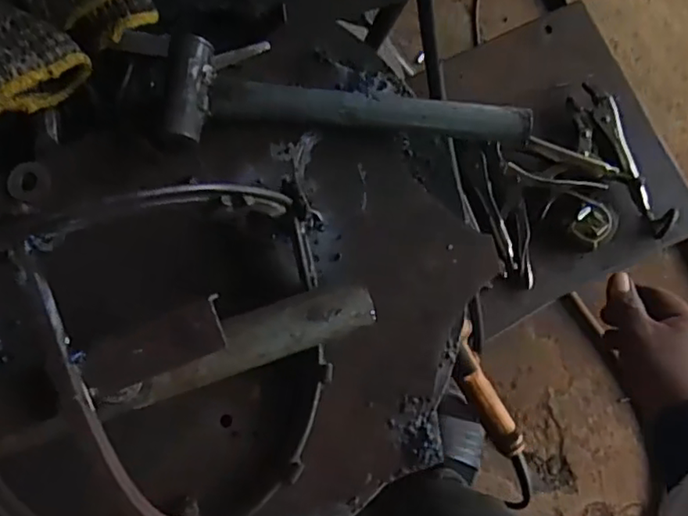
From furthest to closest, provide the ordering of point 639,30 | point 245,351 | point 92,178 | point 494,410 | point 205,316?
point 639,30 → point 494,410 → point 92,178 → point 245,351 → point 205,316

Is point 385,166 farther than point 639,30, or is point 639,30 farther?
point 639,30

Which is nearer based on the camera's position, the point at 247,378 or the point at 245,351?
the point at 245,351

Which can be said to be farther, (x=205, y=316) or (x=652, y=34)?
(x=652, y=34)

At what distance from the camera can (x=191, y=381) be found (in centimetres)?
35.6

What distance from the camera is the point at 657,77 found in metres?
1.38

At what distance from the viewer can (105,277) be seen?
418 millimetres

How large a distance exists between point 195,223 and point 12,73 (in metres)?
0.14

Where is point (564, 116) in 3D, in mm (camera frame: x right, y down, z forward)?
(269, -172, 745)

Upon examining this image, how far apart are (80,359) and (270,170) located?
0.611ft

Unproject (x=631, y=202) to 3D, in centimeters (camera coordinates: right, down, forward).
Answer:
(33.2, -6.4, 70.3)

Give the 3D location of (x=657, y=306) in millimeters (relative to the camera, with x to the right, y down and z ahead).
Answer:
(236, 36, 458)

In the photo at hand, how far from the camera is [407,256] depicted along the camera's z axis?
0.41m

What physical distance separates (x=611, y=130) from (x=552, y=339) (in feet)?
1.91

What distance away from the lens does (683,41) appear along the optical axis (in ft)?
4.67

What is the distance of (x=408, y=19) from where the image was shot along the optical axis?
1.38 metres

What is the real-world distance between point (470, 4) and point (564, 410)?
0.93 meters

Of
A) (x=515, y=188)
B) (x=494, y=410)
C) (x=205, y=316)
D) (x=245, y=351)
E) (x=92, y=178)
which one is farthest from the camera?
(x=515, y=188)

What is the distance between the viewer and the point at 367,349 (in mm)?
393

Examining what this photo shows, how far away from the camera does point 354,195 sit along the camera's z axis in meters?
0.42

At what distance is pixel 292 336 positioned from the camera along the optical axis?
35.3cm

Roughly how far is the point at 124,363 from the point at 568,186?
0.58m

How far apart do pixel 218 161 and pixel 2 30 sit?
0.15 metres
